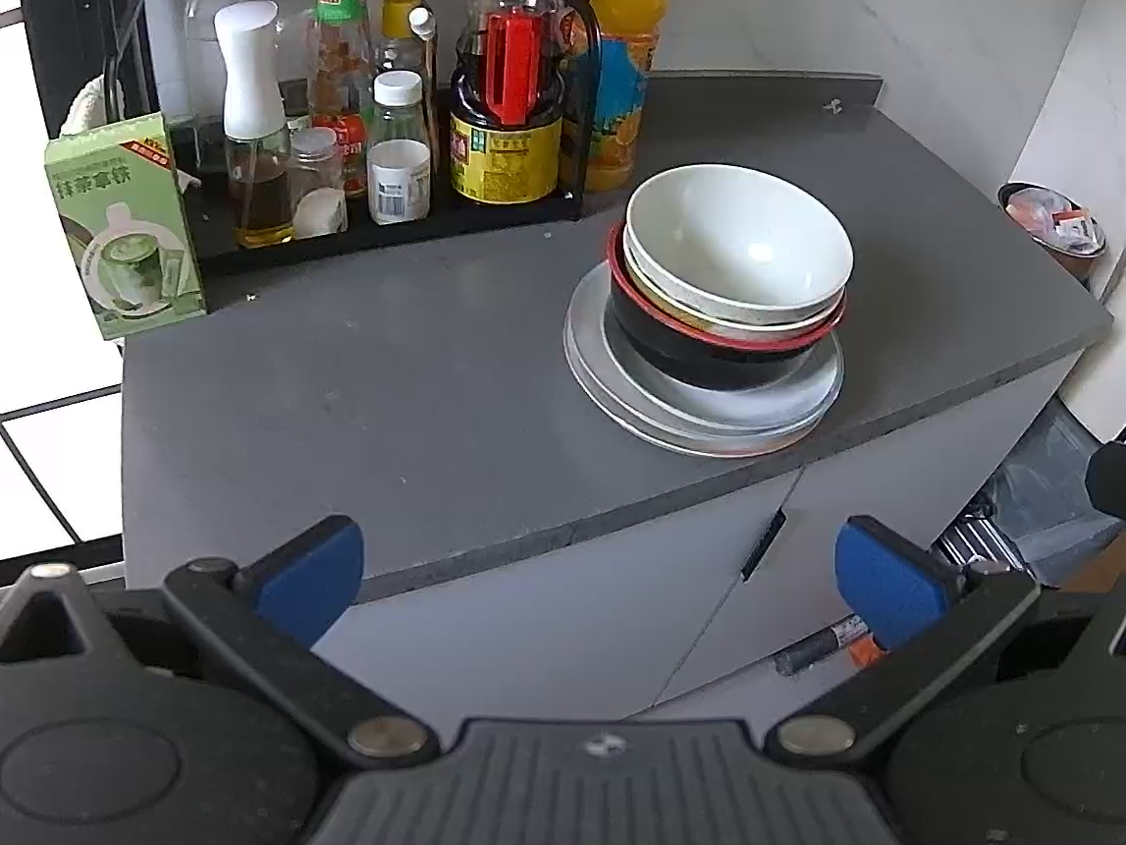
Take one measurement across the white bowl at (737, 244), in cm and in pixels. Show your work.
Physical size: about 15.8 cm
Opposite edges: (627, 208), (847, 281)
Size in pixels = sqrt((847 - 627)^2 + (281 - 208)^2) = 232 px
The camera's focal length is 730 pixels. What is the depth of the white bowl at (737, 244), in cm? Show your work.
Depth = focal length * physical size / size in pixels = 730 * 15.8 / 232 = 49.7 cm
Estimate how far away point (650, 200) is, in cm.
51.0
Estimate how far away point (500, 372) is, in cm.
54.1
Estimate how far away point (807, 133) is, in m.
0.927
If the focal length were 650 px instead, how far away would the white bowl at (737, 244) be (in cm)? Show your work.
Depth = focal length * physical size / size in pixels = 650 * 15.8 / 232 = 44.3 cm
